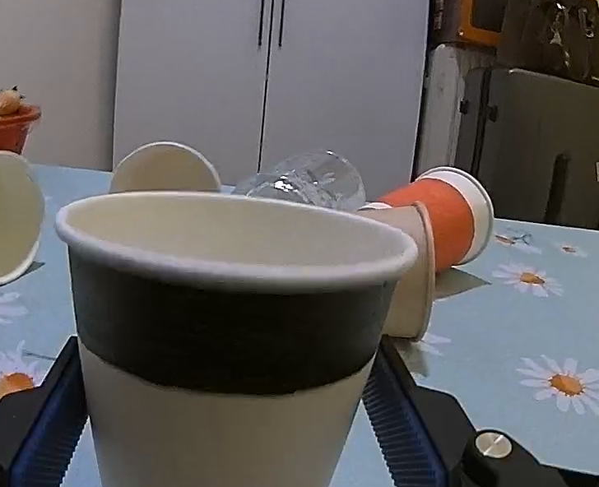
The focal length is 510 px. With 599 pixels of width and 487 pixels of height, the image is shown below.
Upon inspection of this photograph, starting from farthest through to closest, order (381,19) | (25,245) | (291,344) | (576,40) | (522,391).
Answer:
(381,19), (576,40), (25,245), (522,391), (291,344)

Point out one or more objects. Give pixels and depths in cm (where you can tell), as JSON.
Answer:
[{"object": "black-banded white paper cup", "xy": [231, 382], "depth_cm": 7.8}, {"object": "orange paper cup", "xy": [441, 214]}]

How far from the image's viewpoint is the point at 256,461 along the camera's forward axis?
0.284 ft

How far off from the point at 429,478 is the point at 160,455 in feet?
0.160

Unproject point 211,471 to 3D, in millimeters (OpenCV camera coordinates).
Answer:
(-15, 42, 86)

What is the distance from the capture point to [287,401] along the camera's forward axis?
8.3 cm

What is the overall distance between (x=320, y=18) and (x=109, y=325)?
160.1cm

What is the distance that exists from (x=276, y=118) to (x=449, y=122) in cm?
55.4

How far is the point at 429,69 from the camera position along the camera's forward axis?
61.37 inches

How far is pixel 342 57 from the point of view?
153.9 centimetres

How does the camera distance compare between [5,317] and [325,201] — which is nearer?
[5,317]

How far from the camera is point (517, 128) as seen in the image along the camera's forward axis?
109.9 cm

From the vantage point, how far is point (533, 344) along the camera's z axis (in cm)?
26.6

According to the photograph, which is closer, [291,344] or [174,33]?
[291,344]

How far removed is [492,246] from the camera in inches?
17.21

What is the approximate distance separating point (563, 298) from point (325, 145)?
1.349 m

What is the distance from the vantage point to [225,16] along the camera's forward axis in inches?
59.00

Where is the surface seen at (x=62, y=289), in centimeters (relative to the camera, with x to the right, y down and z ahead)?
(-13.2, 2.7, 26.1)
